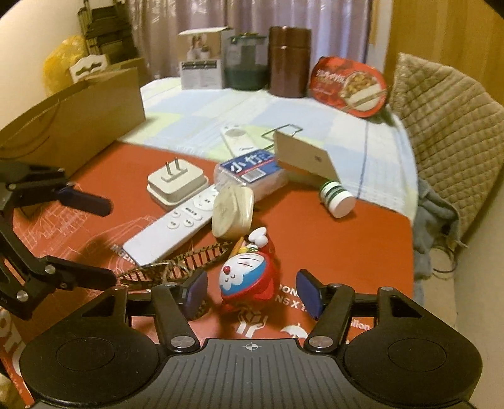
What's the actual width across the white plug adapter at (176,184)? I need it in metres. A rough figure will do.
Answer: ~0.07 metres.
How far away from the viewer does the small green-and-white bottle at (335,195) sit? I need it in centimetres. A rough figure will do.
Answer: ~24 centimetres.
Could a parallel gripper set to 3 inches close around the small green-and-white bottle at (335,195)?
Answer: Yes.
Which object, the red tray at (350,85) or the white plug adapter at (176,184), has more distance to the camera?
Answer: The red tray.
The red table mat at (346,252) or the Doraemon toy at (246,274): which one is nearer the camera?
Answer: The Doraemon toy.
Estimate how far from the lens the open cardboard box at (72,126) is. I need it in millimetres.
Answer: ~286 millimetres.
